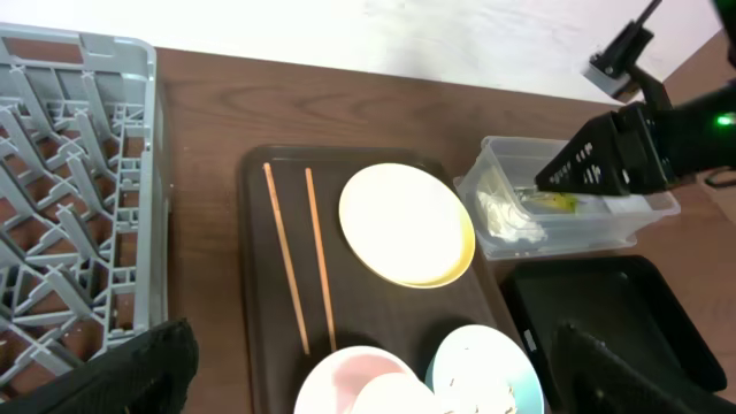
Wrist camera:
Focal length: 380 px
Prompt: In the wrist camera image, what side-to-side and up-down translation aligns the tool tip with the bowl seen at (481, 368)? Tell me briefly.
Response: Approximately 4.7 inches right and 10.2 inches down.

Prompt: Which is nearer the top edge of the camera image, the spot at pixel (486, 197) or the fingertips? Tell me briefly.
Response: The spot at pixel (486, 197) is closer to the top edge than the fingertips.

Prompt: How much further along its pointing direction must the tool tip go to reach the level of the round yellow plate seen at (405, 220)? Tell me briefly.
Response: Still 14.4 inches.

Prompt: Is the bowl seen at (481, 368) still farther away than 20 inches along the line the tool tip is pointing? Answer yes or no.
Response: No

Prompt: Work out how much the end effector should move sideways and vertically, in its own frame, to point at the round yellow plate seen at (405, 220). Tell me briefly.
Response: Move 1.8 inches right and 6.3 inches down.

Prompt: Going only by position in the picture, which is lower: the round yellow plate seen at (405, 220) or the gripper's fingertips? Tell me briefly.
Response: The gripper's fingertips are lower in the picture.

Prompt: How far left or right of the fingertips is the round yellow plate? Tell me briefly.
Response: About 1.8 inches right.

